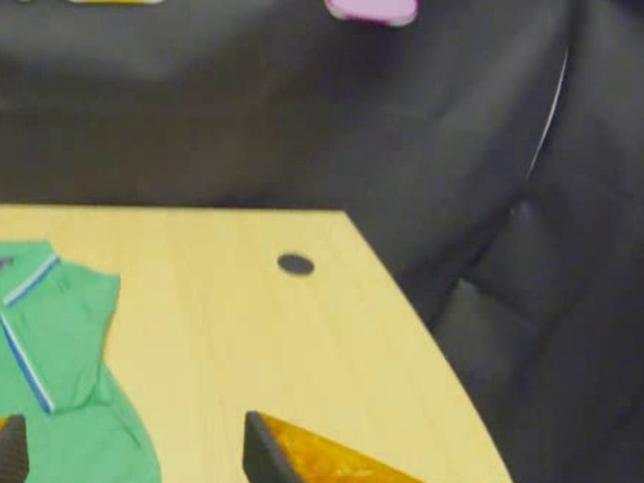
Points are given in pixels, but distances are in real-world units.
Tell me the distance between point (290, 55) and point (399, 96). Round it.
0.19 metres

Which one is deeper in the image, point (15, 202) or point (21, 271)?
point (15, 202)

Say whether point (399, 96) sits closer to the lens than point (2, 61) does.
no

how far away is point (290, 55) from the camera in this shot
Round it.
0.61 metres

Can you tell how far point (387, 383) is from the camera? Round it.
0.50 metres

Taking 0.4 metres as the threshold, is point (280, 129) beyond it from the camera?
yes

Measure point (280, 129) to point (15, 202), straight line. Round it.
0.43 metres

